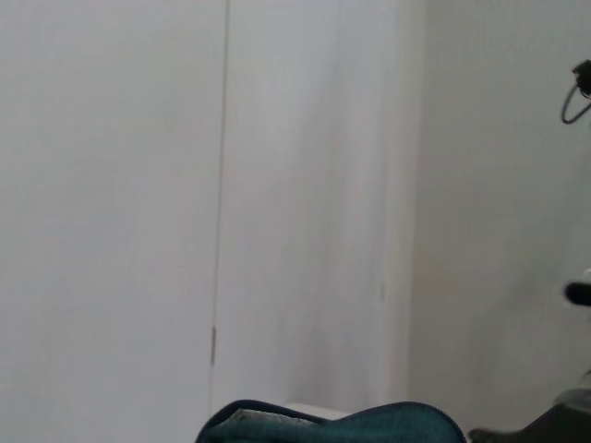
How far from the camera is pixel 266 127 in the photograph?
0.72m

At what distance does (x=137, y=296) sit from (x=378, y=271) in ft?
2.63

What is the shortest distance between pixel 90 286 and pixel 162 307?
0.10 metres

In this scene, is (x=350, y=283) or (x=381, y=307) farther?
(x=381, y=307)

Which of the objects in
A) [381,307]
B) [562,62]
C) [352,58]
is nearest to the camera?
[352,58]

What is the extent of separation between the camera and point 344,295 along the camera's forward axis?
1037 mm

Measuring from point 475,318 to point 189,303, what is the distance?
3.676 feet

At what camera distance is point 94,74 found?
451 mm

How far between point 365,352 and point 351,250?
25.1 cm

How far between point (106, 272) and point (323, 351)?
0.55 m

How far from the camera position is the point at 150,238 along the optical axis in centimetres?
52.4

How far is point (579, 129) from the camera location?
1433mm

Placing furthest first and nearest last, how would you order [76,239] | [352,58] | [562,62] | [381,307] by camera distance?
[562,62]
[381,307]
[352,58]
[76,239]

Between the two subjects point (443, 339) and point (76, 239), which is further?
point (443, 339)

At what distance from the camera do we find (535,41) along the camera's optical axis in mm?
1490

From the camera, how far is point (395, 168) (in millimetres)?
1345

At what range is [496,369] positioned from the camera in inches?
58.52

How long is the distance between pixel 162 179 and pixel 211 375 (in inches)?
9.27

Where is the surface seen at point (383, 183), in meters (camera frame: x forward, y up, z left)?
(1.248, 0.091, -0.209)

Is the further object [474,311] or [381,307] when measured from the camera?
[474,311]

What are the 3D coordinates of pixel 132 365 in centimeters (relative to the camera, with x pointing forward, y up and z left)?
(50.9, -12.7, 14.1)

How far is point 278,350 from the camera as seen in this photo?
787 mm

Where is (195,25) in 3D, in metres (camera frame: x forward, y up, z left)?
(0.573, 0.202, 0.095)
